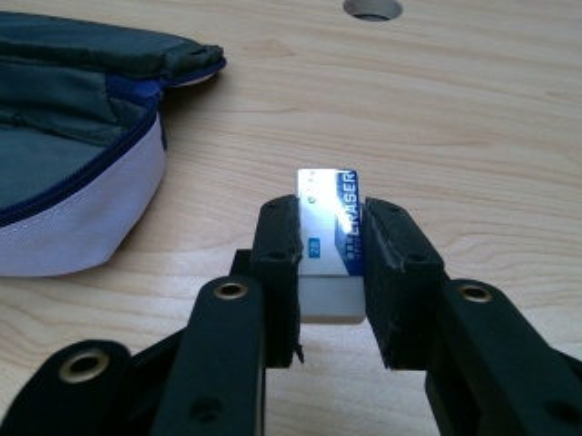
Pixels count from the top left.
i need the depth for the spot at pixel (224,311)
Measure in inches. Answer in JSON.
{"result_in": 2.6}
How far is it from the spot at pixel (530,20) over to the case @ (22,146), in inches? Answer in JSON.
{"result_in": 14.6}
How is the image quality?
Slightly soft and grainy, but clear enough
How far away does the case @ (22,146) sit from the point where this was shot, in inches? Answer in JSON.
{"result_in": 8.5}
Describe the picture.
A gripper holds a white eraser in a blue and white sleeve above a light wooden table, with an open fabric pouch to the left.
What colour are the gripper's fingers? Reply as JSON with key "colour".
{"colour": "black"}
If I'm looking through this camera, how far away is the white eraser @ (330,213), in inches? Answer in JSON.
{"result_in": 4.2}
